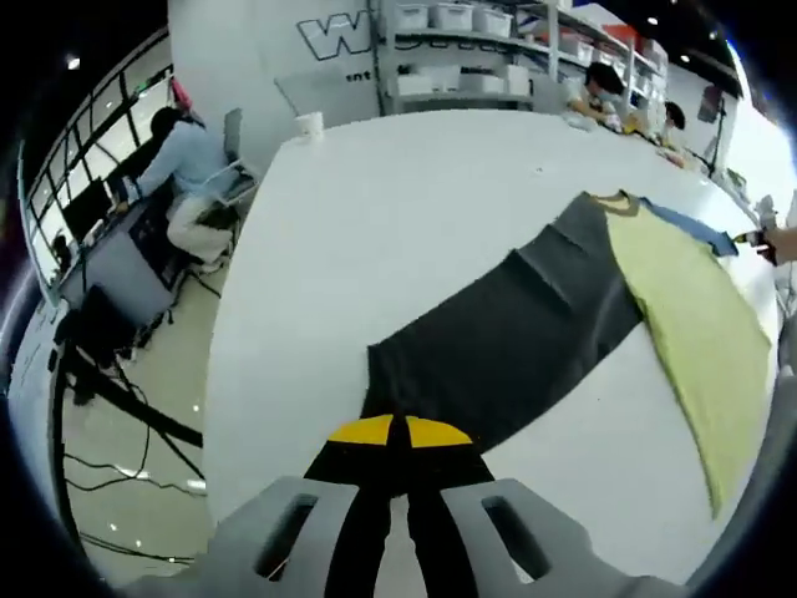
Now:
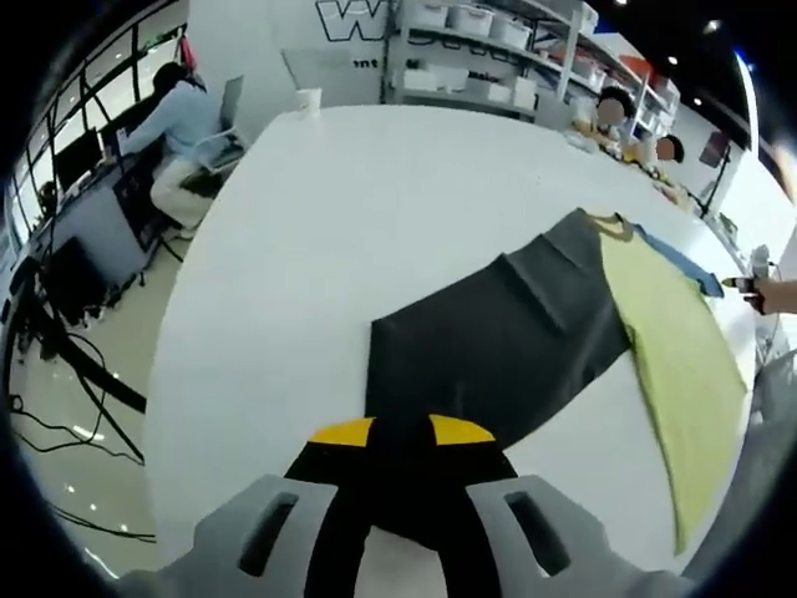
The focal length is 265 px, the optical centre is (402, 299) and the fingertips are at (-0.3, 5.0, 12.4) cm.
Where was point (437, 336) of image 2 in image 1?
[461, 334]
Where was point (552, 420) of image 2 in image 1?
[566, 398]
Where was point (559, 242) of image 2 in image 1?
[567, 229]
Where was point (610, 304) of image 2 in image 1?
[620, 280]
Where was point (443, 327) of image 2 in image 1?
[464, 325]
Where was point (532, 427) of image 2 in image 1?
[547, 406]
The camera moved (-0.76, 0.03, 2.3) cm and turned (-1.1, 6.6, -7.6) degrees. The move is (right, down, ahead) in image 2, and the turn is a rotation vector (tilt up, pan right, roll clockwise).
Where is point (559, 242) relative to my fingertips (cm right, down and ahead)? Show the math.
In image 1: (567, 229)
Lens distortion: too large to triangulate
Depth ≈ 25.2 cm
Right of the camera ≈ 17.4 cm
Down from the camera ≈ -6.3 cm
Offset = (right, down, depth) − fingertips = (17.4, -6.3, 25.2) − (-0.3, 5.0, 12.4) = (17.7, -11.3, 12.8) cm
If I closed now, would that point be between the fingertips? no
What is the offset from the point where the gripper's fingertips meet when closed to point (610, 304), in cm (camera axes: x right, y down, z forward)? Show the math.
In image 1: (620, 280)
Lens distortion: too large to triangulate
Depth ≈ 19.4 cm
Right of the camera ≈ 19.7 cm
Down from the camera ≈ 0.5 cm
Offset = (right, down, depth) − fingertips = (19.7, 0.5, 19.4) − (-0.3, 5.0, 12.4) = (20.0, -4.5, 7.0) cm
If I closed now, would that point be between the fingertips? no
